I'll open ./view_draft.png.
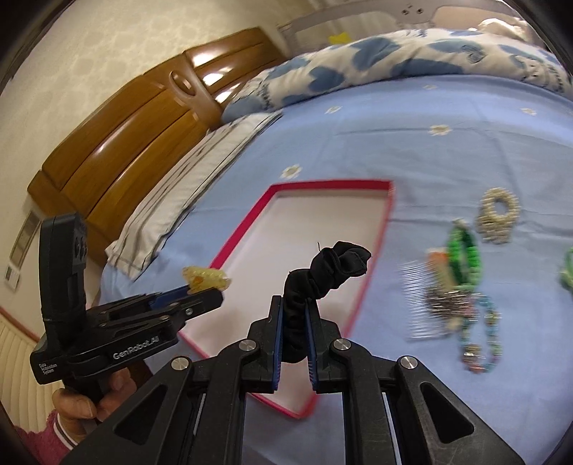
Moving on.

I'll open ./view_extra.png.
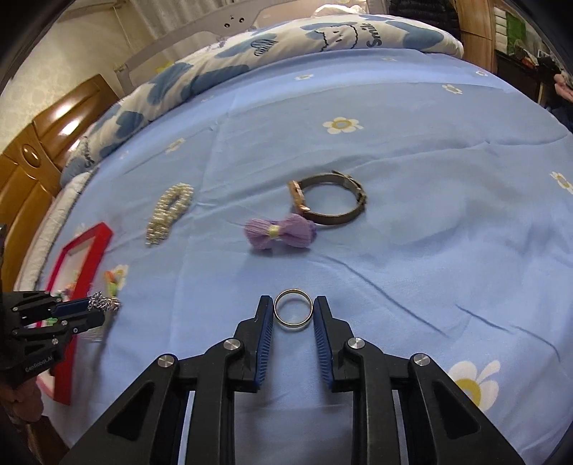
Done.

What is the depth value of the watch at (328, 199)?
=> 0.185 meters
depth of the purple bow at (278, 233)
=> 0.150 meters
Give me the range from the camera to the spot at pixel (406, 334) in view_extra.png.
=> 0.104 meters
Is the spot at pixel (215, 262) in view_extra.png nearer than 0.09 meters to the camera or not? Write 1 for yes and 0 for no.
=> 0
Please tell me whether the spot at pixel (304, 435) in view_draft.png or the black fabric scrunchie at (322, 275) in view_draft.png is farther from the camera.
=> the spot at pixel (304, 435) in view_draft.png
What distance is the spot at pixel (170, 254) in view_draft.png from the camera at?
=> 0.448 meters
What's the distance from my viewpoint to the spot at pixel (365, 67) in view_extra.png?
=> 0.410 meters
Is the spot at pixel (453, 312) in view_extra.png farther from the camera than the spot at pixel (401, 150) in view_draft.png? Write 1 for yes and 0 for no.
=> 0
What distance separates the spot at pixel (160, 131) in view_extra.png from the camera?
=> 0.507 meters
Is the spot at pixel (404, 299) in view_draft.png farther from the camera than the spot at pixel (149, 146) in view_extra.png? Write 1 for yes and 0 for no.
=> 0
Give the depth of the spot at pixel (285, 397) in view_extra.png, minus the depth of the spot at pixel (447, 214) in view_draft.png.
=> -0.118 meters
